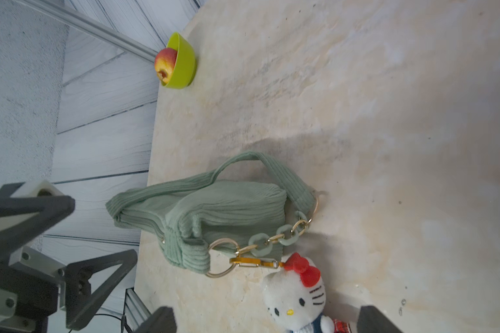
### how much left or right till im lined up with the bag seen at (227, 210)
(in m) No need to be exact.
left 0.04 meters

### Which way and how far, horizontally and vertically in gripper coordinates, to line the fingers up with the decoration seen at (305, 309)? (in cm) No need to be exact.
right 3 centimeters, then down 7 centimeters

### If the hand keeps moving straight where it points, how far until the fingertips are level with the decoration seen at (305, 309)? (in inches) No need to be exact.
roughly 2 inches

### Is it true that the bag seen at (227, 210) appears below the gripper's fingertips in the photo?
no

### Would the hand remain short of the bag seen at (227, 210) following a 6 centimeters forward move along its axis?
yes

